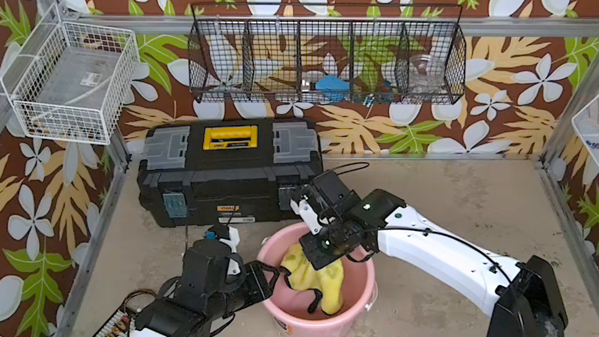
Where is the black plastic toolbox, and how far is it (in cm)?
(220, 169), 96.6 cm
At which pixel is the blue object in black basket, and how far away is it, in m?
(334, 87), 0.963 m
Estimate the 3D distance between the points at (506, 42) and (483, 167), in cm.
34.8
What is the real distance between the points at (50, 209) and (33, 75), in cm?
27.6
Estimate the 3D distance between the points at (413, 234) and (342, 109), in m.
0.632
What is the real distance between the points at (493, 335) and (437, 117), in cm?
76.7
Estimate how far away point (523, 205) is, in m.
1.136
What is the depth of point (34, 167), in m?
0.883
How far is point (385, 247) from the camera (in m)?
0.617
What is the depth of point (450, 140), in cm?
123.5
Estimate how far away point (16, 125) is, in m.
0.800
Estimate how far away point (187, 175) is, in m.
0.953
